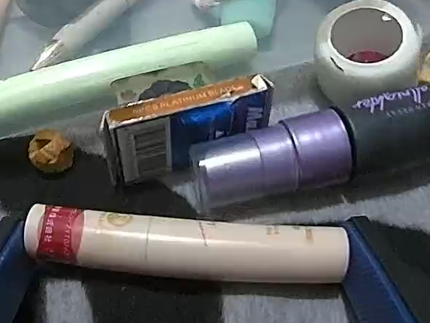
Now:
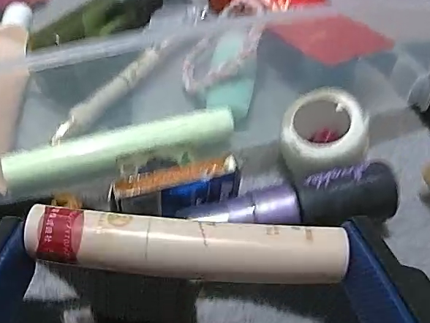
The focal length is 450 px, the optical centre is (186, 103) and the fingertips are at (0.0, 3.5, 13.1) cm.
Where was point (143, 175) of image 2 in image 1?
[146, 101]
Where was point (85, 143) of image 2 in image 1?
[73, 68]
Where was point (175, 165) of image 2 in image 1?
[186, 88]
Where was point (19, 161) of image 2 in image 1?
out of view
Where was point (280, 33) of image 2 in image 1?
out of view
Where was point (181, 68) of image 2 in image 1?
out of view
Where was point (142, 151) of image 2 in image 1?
[144, 74]
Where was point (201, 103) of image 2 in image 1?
[214, 20]
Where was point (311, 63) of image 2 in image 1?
out of view
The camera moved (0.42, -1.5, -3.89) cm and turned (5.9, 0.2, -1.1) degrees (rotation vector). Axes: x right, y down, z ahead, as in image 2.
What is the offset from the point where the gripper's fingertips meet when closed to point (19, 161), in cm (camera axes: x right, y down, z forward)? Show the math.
In image 1: out of view, so can't triangulate
Estimated depth ≈ 18.2 cm
Right of the camera ≈ -7.2 cm
Down from the camera ≈ 2.5 cm
From the fingertips = (right, down, depth) - fingertips = (-7.2, 2.5, 18.2) - (0.0, 3.5, 13.1) = (-7.2, -1.0, 5.1) cm
Between the fingers? no
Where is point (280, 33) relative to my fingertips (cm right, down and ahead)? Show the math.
In image 1: out of view, so can't triangulate
Estimated depth ≈ 17.2 cm
Right of the camera = (x - centre x) × depth / focal length = (280 - 186) × 17.2 / 450 = 3.6 cm
Down from the camera = (y - centre y) × depth / focal length = (33 - 103) × 17.2 / 450 = -2.7 cm
From the fingertips = (right, down, depth) - fingertips = (3.6, -2.7, 17.2) - (0.0, 3.5, 13.1) = (3.6, -6.2, 4.1) cm
Between the fingers? no
